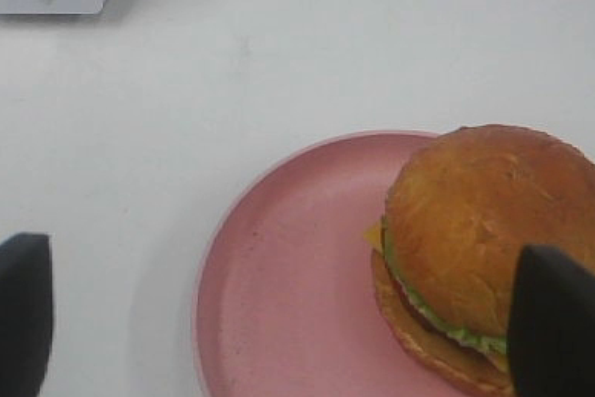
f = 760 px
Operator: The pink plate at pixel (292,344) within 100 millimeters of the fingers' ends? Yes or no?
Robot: No
